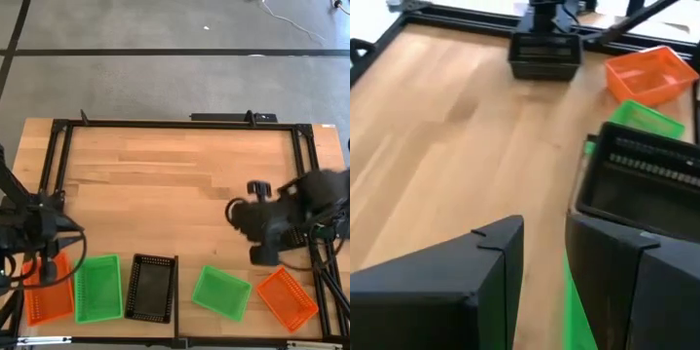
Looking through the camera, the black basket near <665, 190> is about 38.6 centimeters away.
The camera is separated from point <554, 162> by 58.4 centimeters.
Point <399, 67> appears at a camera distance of 73.0 centimeters.
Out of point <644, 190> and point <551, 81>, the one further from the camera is point <551, 81>.
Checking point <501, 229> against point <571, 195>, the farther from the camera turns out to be point <571, 195>.
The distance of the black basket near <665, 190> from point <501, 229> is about 34.6 centimeters.
